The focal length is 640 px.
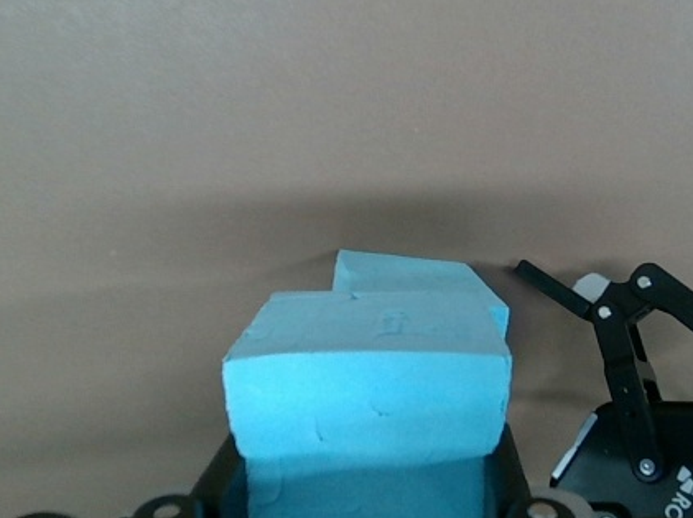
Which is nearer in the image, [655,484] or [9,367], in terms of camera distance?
[655,484]

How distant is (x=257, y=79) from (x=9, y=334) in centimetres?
14.3

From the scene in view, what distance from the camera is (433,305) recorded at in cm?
16.9

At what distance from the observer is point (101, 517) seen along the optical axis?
0.300 metres

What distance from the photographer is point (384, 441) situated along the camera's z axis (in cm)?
13.6

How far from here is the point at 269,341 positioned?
0.468 feet

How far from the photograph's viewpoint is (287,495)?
0.457ft

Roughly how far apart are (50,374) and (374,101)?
17.5 centimetres

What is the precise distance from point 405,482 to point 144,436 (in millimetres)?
186

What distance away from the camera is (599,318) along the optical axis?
0.872 ft

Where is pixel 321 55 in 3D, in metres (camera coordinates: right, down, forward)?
(-0.010, -0.083, 0.256)

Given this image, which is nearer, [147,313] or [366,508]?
[366,508]

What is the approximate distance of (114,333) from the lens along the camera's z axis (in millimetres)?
278

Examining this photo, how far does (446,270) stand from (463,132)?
0.200 feet

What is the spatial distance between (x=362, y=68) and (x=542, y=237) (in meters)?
0.113

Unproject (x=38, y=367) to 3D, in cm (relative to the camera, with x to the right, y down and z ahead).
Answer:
(-12.5, 4.4, 27.8)

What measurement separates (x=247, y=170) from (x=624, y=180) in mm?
172

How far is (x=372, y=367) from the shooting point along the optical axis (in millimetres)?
133

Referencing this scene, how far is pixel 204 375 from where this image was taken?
287mm

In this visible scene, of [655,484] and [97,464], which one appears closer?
[655,484]

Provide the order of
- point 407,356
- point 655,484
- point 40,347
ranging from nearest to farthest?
point 407,356, point 655,484, point 40,347

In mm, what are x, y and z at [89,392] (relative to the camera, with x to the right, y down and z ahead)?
(-107, 55, 283)

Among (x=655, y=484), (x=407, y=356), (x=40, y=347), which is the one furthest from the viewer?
(x=40, y=347)
